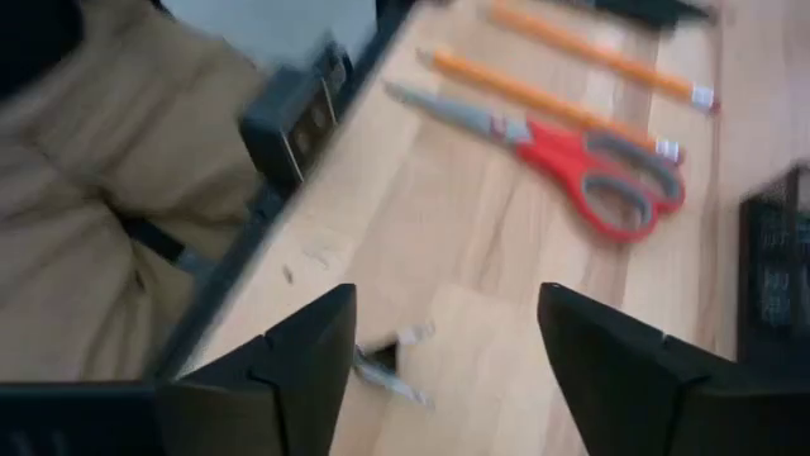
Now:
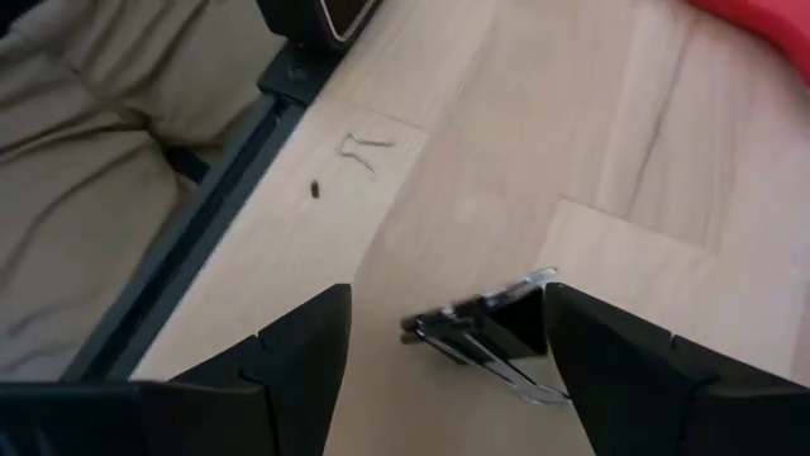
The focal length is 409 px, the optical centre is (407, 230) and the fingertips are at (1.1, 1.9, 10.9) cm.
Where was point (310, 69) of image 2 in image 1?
[281, 193]
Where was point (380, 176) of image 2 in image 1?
[330, 269]
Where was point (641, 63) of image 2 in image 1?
[489, 193]
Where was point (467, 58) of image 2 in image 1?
[385, 189]
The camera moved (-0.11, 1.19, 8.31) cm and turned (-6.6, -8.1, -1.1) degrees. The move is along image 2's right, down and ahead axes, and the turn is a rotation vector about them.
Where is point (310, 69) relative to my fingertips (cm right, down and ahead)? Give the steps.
Match in image 1: (281, 193)
Lens distortion: small
With the camera's turn undone = (281, 193) rotated by (6.6, 8.1, 1.1) degrees = (342, 145)
Disparity in y = 145 - 69 = 76 px
Pixels from centre = 145 - 230 = -85 px
Depth = (focal length · move down - pixels from centre · move ahead) / disparity = (409 · 1.19 - (-85) · 8.31) / 76 = (486.71 - (-706.35)) / 76 = 1193.06 / 76 = 15.7 cm
Right of the camera = (x - centre x) · depth / focal length = (310 - 407) · 15.7 / 409 = -3.7 cm
Down from the camera = (y - centre y) · depth / focal length = (69 - 230) · 15.7 / 409 = -6.2 cm
Offset = (right, down, depth) - fingertips = (-3.7, -6.2, 15.7) - (1.1, 1.9, 10.9) = (-4.8, -8.1, 4.8) cm
Would closing now pinch that exact spot? no
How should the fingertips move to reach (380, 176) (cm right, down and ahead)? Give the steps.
Match in image 1: (330, 269)
Lens distortion: small
With the camera's turn undone = (330, 269) rotated by (6.6, 8.1, 1.1) degrees = (389, 221)
Disparity in y = 221 - 176 = 45 px
Pixels from centre = 221 - 230 = -9 px
Depth = (focal length · move down - pixels from centre · move ahead) / disparity = (409 · 1.19 - (-9) · 8.31) / 45 = (486.71 - (-74.79)) / 45 = 561.5 / 45 = 12.5 cm
Right of the camera = (x - centre x) · depth / focal length = (380 - 407) · 12.5 / 409 = -0.8 cm
Down from the camera = (y - centre y) · depth / focal length = (176 - 230) · 12.5 / 409 = -1.7 cm
Offset = (right, down, depth) - fingertips = (-0.8, -1.7, 12.5) - (1.1, 1.9, 10.9) = (-1.9, -3.6, 1.6) cm
Would closing now pinch that exact spot? no
